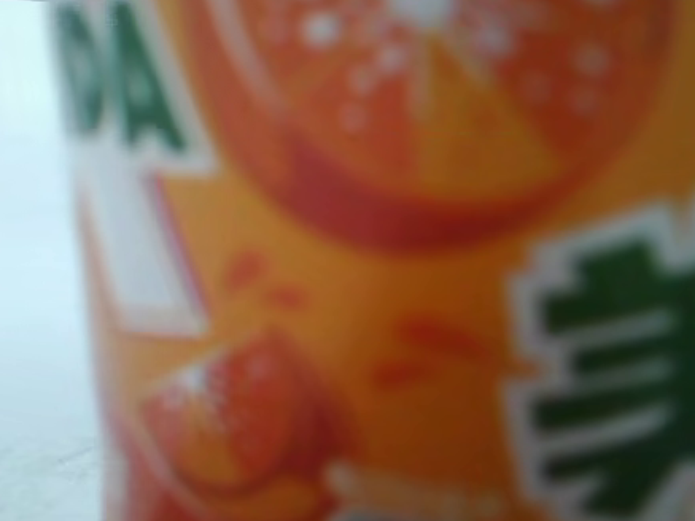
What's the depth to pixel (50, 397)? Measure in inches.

Approximately 9.0 inches.

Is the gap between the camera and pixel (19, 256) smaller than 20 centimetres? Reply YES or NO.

NO

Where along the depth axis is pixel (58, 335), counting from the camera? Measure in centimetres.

25.4 centimetres from the camera.

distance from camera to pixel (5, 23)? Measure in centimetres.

Around 52.4 centimetres.

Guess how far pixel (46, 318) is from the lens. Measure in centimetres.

It's about 26.2 centimetres away.

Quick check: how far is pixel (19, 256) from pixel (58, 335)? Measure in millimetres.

~54 millimetres

